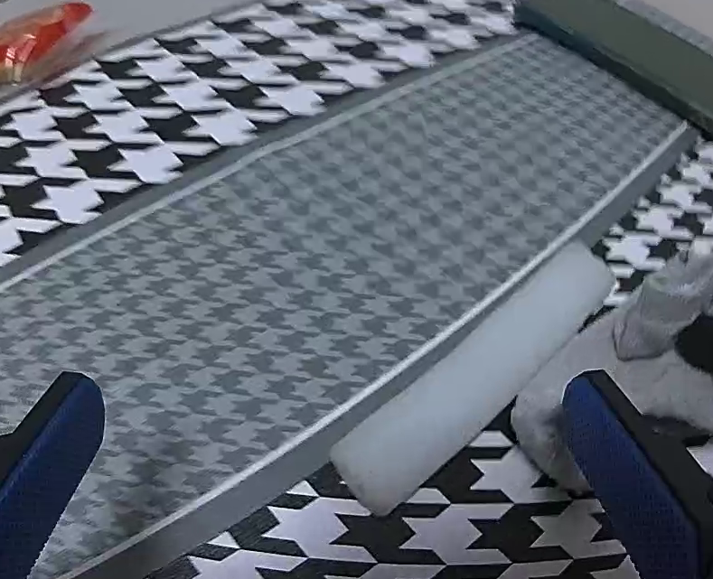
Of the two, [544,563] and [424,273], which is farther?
[424,273]

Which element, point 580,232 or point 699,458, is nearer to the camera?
point 699,458

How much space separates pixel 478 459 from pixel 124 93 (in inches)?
8.80

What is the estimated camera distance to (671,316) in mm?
141

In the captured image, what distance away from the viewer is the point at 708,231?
19.8 cm

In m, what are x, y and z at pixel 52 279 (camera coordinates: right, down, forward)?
(-0.105, -0.001, 0.173)

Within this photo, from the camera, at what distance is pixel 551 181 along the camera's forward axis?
0.212 m

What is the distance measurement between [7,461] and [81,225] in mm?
131

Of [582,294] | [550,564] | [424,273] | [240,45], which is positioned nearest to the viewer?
[550,564]

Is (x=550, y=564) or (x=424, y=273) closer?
(x=550, y=564)

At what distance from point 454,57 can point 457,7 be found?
0.226 feet

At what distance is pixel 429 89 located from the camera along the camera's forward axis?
24.7 cm

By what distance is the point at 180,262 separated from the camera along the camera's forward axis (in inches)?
7.09

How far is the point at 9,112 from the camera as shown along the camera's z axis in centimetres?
23.1

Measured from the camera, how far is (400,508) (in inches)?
5.33

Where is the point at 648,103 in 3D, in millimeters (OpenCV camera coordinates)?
(156, -93, 254)

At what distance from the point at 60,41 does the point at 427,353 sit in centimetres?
24.3

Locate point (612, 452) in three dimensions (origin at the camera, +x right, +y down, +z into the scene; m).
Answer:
(0.046, 0.031, 0.091)

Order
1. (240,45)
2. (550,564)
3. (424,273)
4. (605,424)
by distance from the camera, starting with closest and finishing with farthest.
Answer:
(605,424), (550,564), (424,273), (240,45)

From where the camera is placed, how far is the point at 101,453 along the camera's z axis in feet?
0.454

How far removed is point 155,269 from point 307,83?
0.122 meters

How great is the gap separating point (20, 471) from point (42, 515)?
1.1 centimetres

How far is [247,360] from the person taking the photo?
0.523 ft
